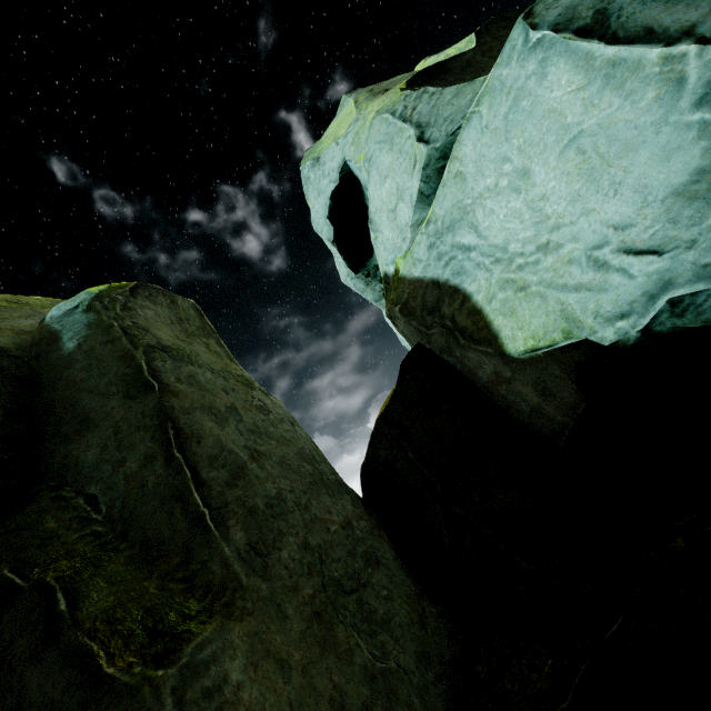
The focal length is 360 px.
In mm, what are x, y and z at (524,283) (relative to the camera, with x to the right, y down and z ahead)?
(833, -352, 1747)

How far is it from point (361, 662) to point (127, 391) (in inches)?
68.6

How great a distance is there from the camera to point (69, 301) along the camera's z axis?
273 cm

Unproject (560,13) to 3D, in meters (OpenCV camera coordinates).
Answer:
(0.79, -1.32, 1.38)

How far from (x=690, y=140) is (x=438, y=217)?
1.18 meters

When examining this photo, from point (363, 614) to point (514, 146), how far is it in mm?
2302

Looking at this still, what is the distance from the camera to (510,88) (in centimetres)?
155

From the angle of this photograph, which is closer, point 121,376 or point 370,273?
point 121,376

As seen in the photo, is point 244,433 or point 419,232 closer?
point 244,433

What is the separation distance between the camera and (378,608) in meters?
1.80

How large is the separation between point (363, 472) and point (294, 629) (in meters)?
1.45

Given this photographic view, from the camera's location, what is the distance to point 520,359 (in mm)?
1700

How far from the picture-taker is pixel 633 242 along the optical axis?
4.41ft

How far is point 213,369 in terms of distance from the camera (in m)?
2.62

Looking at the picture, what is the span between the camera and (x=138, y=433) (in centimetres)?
182

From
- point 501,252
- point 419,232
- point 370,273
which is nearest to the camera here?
point 501,252

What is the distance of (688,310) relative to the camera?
1.27m

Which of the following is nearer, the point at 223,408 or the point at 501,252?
the point at 501,252

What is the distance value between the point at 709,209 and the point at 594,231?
0.33 meters

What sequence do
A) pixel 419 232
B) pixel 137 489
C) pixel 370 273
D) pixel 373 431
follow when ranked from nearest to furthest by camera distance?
1. pixel 137 489
2. pixel 419 232
3. pixel 373 431
4. pixel 370 273

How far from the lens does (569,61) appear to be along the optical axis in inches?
53.0

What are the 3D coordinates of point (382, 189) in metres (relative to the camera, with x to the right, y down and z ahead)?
(0.20, -1.23, 2.63)

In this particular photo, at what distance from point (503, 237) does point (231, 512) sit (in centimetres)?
191
